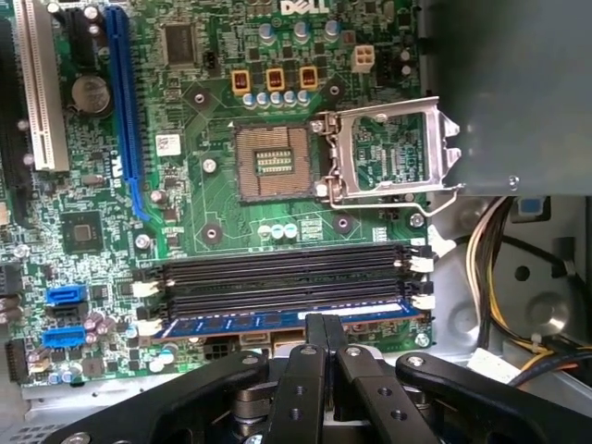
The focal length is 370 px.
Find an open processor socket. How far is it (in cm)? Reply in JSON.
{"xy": [272, 161], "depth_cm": 20.5}
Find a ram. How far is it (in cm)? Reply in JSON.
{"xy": [268, 323], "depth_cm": 19.2}
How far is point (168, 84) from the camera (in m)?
0.199
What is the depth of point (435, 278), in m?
0.226
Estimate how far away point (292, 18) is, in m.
0.199
